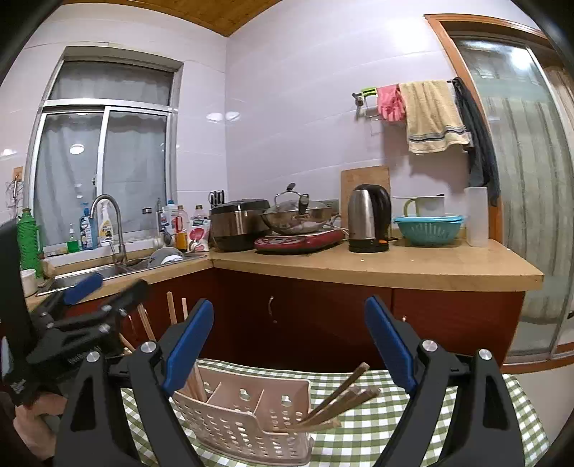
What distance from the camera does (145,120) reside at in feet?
4.035

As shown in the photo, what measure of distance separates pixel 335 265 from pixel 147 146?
1564 millimetres

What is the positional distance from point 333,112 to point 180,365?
127.1 cm

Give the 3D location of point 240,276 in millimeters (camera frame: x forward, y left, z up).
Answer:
(815, 181, -124)

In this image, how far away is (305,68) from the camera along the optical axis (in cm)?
107.5

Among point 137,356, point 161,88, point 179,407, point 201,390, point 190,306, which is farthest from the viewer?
point 161,88

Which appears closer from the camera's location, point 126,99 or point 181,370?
point 181,370

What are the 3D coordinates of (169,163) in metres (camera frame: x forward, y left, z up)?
(1.348, 0.860, 0.577)

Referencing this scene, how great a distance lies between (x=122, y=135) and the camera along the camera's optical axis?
3.593ft

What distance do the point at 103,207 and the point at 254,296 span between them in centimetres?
106.0

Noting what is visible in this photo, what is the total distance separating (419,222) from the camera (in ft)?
2.122

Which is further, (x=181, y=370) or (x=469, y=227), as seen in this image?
(x=469, y=227)

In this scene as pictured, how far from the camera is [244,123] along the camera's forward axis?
145.0 centimetres

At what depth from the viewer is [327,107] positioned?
105.4 centimetres

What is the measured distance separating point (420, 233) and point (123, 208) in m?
1.639

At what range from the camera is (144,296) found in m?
0.150

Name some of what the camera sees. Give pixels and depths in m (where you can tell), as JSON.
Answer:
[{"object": "wok", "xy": [298, 215]}, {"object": "teal basin", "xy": [429, 227], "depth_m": 0.634}, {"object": "wooden counter", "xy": [395, 265], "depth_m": 0.519}, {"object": "rice cooker", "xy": [237, 222], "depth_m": 0.994}, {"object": "kettle", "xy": [370, 218], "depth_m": 0.694}, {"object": "green checked tablecloth", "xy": [377, 431]}]

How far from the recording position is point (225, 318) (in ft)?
3.063
